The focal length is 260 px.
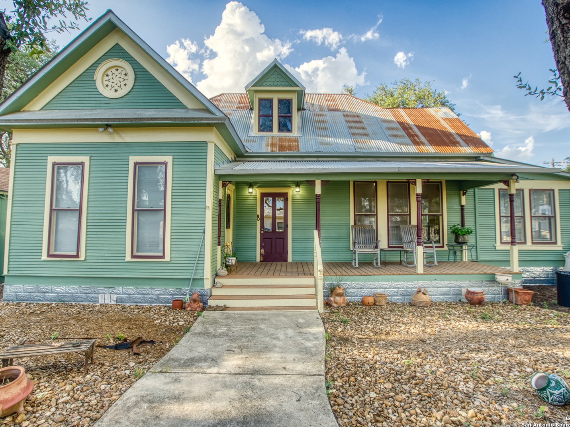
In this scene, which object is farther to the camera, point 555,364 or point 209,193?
point 209,193

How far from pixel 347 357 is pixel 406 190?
6101 millimetres

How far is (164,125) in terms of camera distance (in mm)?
5788

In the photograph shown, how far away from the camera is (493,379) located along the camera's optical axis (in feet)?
10.2

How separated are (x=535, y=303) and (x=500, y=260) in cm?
200

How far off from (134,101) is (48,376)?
17.7ft

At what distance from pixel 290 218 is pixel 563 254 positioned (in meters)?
8.38

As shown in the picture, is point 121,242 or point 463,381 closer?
point 463,381

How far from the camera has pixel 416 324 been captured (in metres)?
4.90

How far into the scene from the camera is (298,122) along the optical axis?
952cm

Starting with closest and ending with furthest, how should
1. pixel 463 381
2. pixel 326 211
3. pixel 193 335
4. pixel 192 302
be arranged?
pixel 463 381
pixel 193 335
pixel 192 302
pixel 326 211

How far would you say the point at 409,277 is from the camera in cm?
627

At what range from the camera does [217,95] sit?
450 inches

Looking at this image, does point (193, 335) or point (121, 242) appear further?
point (121, 242)

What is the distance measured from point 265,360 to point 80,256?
4.96m

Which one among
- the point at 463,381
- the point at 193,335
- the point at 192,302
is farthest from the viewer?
the point at 192,302

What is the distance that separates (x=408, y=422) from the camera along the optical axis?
2.41m

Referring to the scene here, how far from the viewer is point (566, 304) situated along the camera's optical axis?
6.10 m

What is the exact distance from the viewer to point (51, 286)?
5.87 metres

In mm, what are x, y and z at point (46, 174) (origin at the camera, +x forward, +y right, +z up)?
(5955, -5373, 885)

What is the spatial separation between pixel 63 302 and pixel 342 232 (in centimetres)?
714

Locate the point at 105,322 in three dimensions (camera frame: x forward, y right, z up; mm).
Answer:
(4835, -3289, -1989)

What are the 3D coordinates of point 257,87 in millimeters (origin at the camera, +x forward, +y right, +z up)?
(8833, -918, 4247)
